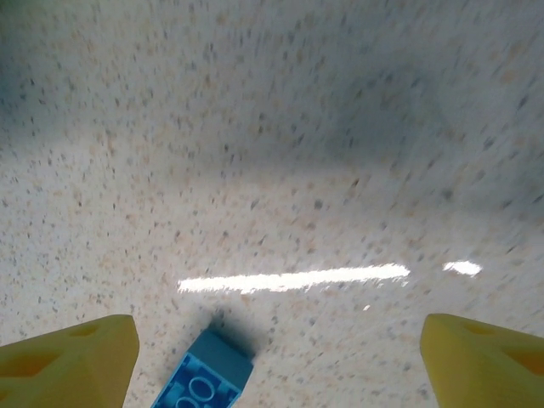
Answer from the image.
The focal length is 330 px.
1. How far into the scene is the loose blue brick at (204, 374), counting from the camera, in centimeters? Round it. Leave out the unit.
16
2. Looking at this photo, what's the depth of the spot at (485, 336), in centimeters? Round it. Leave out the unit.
7
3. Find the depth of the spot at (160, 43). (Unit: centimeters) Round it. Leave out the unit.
14
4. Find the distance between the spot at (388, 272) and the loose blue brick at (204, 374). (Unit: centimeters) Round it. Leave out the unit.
10
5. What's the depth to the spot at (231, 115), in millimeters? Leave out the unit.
144
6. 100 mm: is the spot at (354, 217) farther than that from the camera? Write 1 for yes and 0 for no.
1
